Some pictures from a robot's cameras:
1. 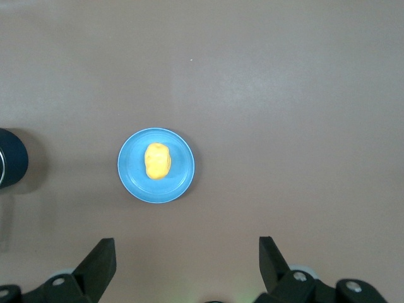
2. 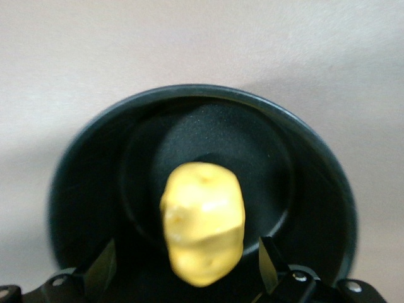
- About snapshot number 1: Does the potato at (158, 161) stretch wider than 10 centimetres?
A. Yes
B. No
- B.
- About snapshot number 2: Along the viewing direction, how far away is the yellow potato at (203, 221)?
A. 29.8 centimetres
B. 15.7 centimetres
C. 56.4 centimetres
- B.
